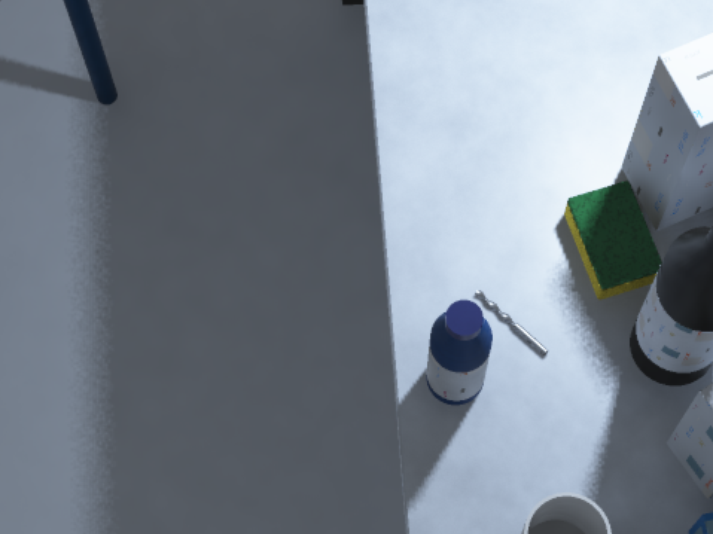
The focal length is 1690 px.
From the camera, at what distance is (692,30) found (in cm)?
160.5

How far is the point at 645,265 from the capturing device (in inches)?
58.49

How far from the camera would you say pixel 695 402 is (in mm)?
1336

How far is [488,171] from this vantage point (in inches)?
61.26

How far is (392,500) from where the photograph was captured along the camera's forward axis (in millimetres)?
2091

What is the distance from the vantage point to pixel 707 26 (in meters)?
1.61

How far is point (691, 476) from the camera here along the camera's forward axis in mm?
1451
